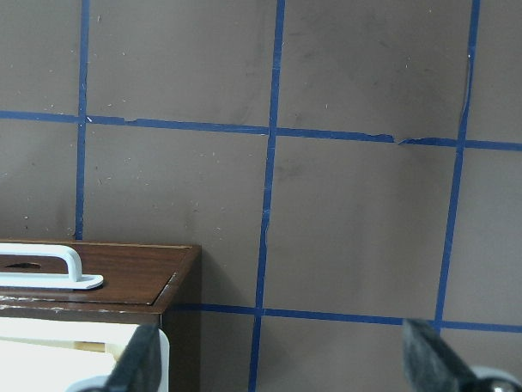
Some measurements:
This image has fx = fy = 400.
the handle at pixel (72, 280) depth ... 0.379 m.
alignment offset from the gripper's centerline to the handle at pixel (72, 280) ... Left by 0.182 m, then down by 0.054 m.
